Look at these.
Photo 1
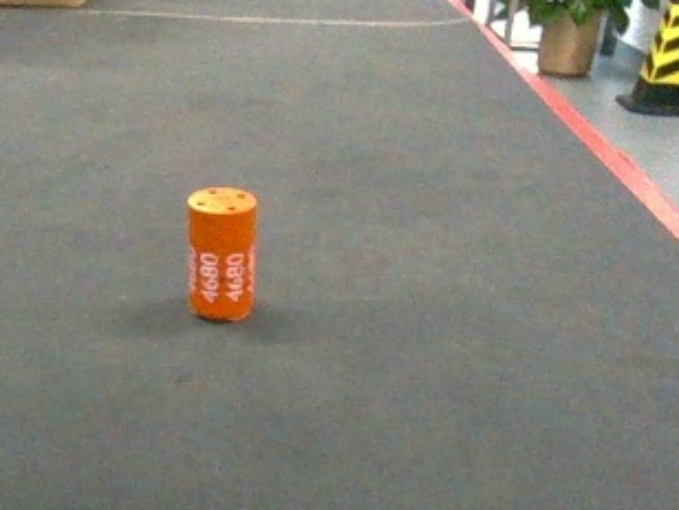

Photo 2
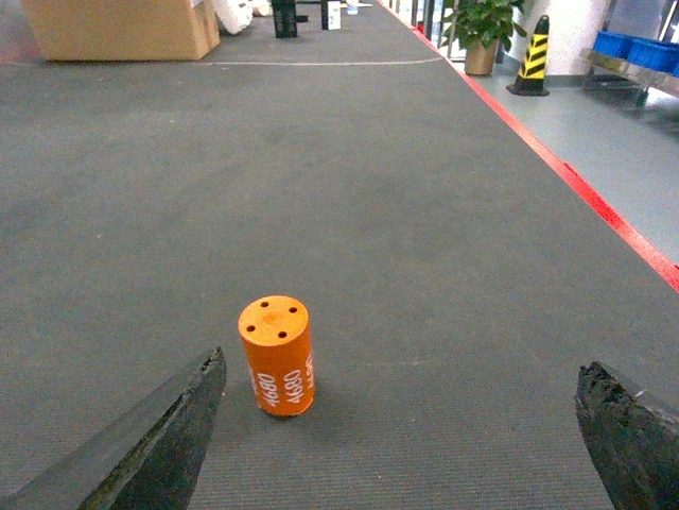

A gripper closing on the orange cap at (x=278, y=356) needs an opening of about four centimetres.
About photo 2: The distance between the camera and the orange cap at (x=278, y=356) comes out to twenty-six centimetres.
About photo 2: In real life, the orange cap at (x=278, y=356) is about nine centimetres long.
